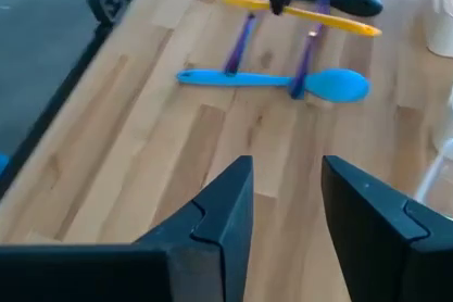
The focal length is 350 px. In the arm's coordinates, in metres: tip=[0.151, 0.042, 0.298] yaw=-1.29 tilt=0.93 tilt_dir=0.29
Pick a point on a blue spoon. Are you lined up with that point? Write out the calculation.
Blue spoon: pixel (279, 79)
Spot straight below the gripper: (271, 284)
Gap right in the image ≈ 0.016 m
Gap up in the image ≈ 0.263 m
Image right, in the arm's axes = (cos(yaw), sin(yaw)) = (cos(-1.29), sin(-1.29)) = (0.277, -0.961)
Image up, in the arm's axes = (-sin(yaw), cos(yaw)) = (0.961, 0.277)
Move = gap right * image right + gap up * image up = 0.016 * (0.277, -0.961) + 0.263 * (0.961, 0.277) = (0.257, 0.057) m
Goal = tip + move = (0.151, 0.042) + (0.257, 0.057) = (0.408, 0.099) m
Distance to move = sqrt(0.257^2 + 0.057^2) = 0.263 m
Lined up (within 0.02 m)? 0.263 >= 0.02, so no
